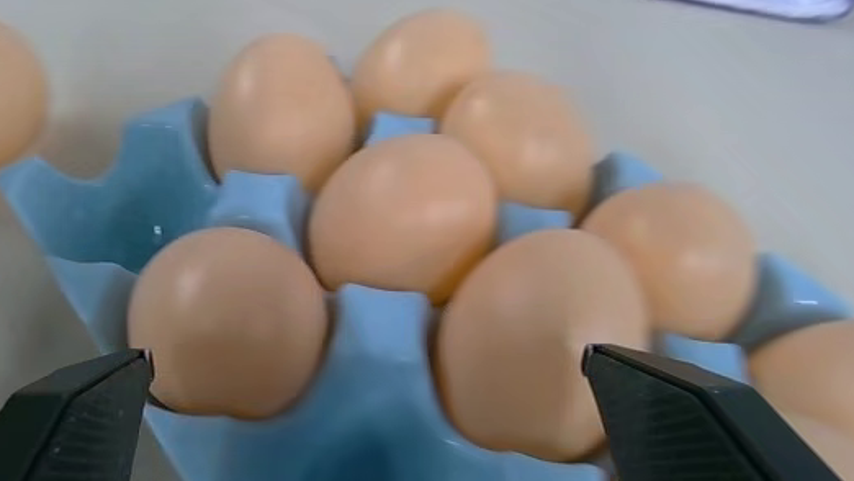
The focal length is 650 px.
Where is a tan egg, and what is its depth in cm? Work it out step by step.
Location: (550, 293)
Endpoints: (488, 447), (589, 236)
Apparent size = √((589 − 488)² + (447 − 236)²) = 234 px
Real size ≈ 4.7 cm
Distance from the camera = focal length × real size / apparent size = 650 × 4.7 / 234 = 13.1 cm
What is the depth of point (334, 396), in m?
0.13
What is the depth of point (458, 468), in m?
0.12
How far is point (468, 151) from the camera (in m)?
0.15
